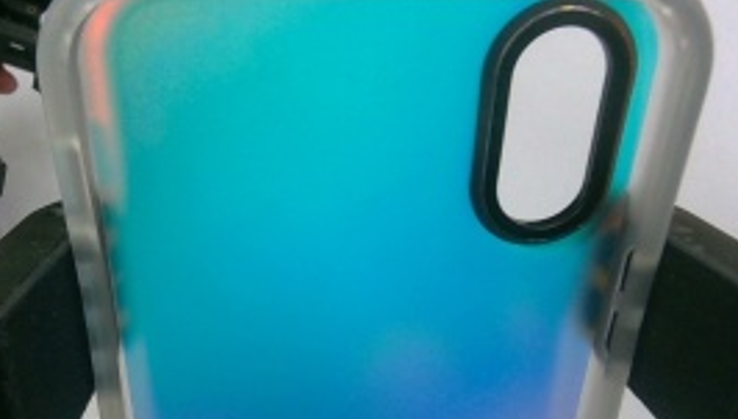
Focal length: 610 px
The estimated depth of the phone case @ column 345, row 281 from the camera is 86 mm.
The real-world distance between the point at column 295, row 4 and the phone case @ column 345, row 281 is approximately 38 mm.
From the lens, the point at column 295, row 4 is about 73 mm away.
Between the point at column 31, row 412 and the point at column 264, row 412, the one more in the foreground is the point at column 31, row 412.
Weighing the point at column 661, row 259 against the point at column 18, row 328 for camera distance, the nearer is the point at column 18, row 328.
